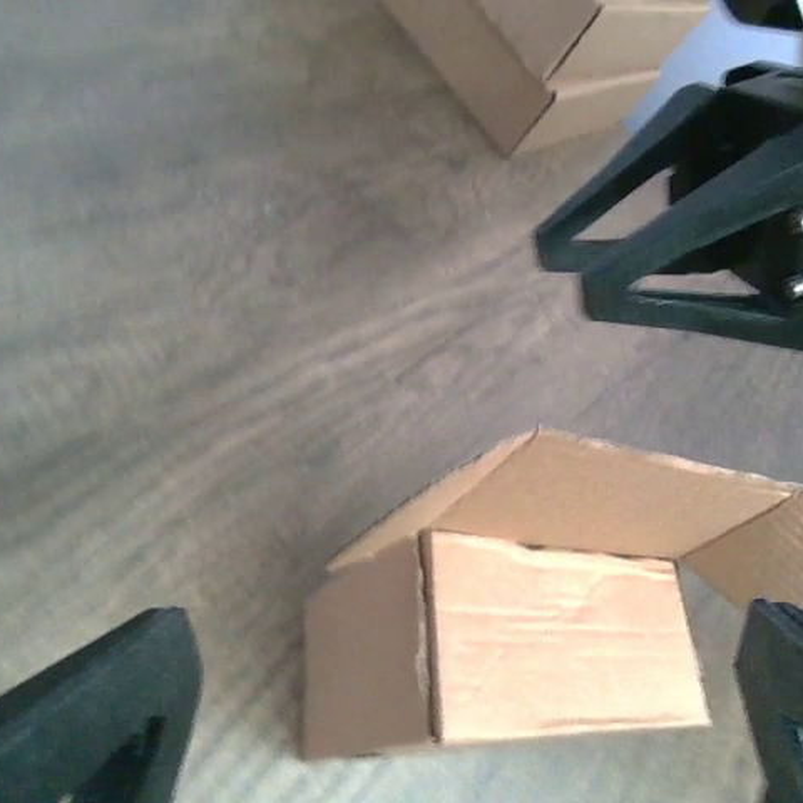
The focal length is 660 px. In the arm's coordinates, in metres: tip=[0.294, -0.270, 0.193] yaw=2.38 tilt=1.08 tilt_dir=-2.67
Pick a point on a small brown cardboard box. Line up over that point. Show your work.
Small brown cardboard box: pixel (509, 609)
Going straight down, the gripper lands at: (193, 742)
Offset right in the image ≈ 0.065 m
Offset up in the image ≈ 0.032 m
Image right, in the arm's axes = (cos(yaw), sin(yaw)) = (cos(2.38), sin(2.38)) = (-0.724, 0.690)
Image up, in the arm's axes = (-sin(yaw), cos(yaw)) = (-0.690, -0.724)
Move = offset right × image right + offset up × image up = 0.065 × (-0.724, 0.690) + 0.032 × (-0.690, -0.724) = (-0.069, 0.022) m
Goal = tip + move = (0.294, -0.270) + (-0.069, 0.022) = (0.225, -0.248) m
Distance to move = √((-0.069)² + 0.022²) = 0.072 m
Lined up before moving (within 0.02 m)? 0.072 ≥ 0.02, so no
